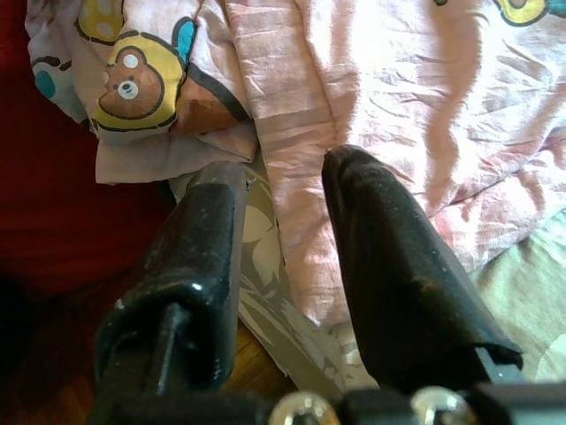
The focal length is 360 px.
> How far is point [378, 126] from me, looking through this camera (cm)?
24.6 cm
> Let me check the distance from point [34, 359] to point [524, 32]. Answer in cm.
96.1 cm
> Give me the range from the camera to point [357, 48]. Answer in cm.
25.3 cm
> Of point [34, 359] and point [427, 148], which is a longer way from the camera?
point [34, 359]
